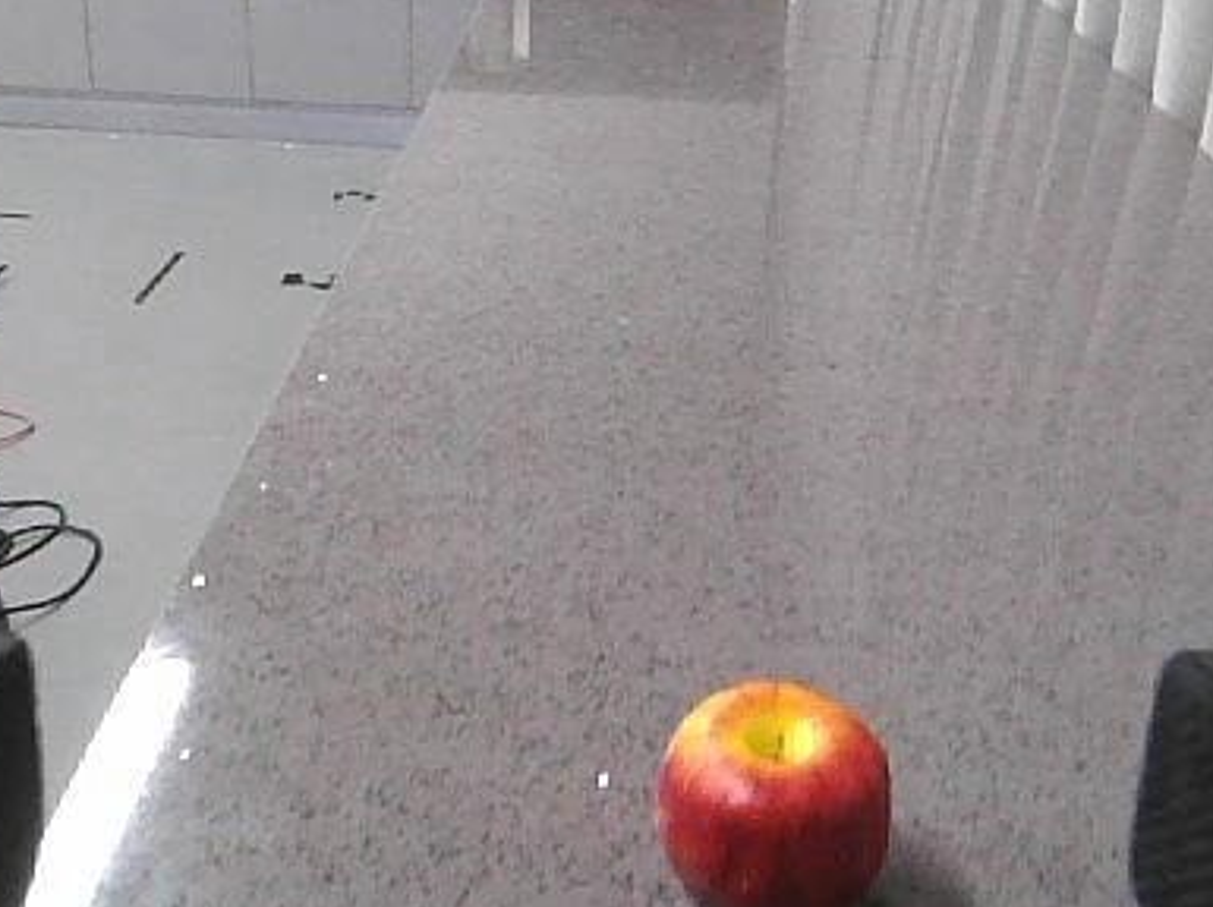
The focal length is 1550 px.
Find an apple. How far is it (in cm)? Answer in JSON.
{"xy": [773, 804], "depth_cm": 45.4}
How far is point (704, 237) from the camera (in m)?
1.065
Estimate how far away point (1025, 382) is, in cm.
86.9
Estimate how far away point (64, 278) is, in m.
3.134
